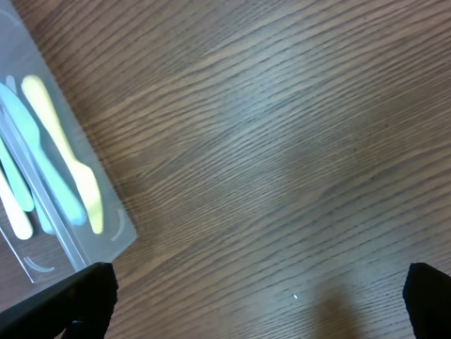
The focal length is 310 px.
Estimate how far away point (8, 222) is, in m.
0.356
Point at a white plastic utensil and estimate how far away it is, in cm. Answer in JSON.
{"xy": [17, 217], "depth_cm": 34.2}
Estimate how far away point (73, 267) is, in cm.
35.2
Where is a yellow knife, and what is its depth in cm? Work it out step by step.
Position in the image: (34, 88)
Endpoints: (29, 75), (103, 221)
Span in pixels = √((103 − 29)² + (221 − 75)²) = 164 px
Physical span ≈ 16.5 cm
Distance = focal length × physical span ÷ span in pixels = 310 × 16.5 ÷ 164 = 31.2 cm
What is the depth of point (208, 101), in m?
0.295
